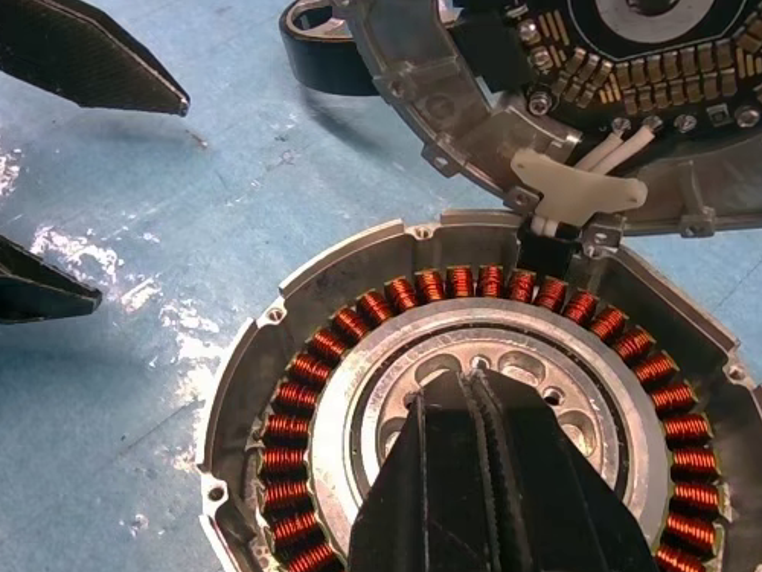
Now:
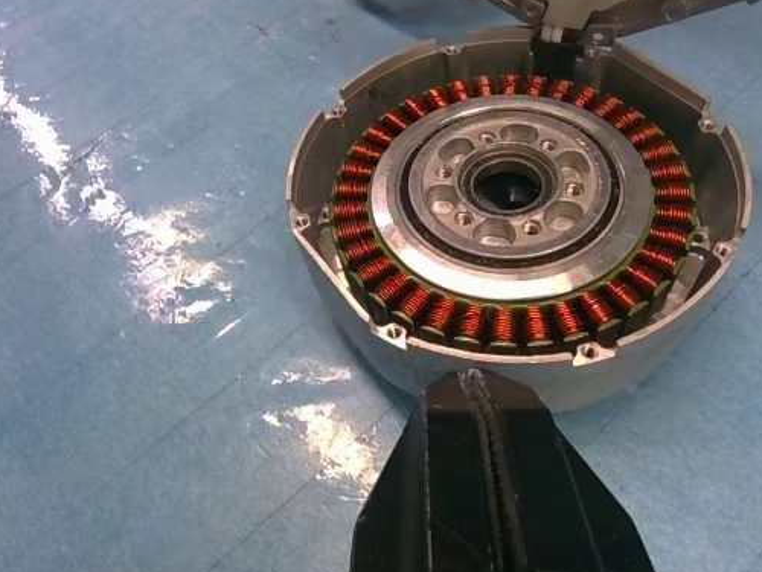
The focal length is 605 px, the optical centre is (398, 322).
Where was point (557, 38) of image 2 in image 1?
[550, 232]
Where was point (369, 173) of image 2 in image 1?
[312, 403]
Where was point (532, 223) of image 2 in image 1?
hidden
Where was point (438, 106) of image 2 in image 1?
[403, 306]
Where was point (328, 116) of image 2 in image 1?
[262, 323]
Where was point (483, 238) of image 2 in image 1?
hidden
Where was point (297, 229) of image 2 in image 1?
[211, 506]
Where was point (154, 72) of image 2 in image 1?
[65, 185]
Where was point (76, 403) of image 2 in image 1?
out of view
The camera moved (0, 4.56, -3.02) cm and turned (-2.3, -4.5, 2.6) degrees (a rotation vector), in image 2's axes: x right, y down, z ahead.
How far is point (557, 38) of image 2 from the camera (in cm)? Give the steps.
Match in image 1: (550, 232)
Lens distortion: small
With the camera's turn undone = (550, 232) rotated by (2.3, 4.5, -2.6) degrees = (598, 196)
Disparity in y = 196 - 38 = 158 px
Pixels from centre = 196 - 322 = -126 px
Depth = (focal length * move down - pixels from centre * move ahead) / disparity = (605 * 4.56 - (-126) * (-3.02)) / 158 = (2758.8 - 380.52) / 158 = 2378.28 / 158 = 15.1 cm
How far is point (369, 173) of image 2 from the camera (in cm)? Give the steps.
Match in image 1: (312, 403)
Lens distortion: small
With the camera's turn undone = (312, 403) rotated by (2.3, 4.5, -2.6) degrees = (363, 381)
Disparity in y = 381 - 173 = 208 px
Pixels from centre = 381 - 322 = 59 px
Depth = (focal length * move down - pixels from centre * move ahead) / disparity = (605 * 4.56 - 59 * (-3.02)) / 208 = (2758.8 - (-178.18)) / 208 = 2936.98 / 208 = 14.1 cm
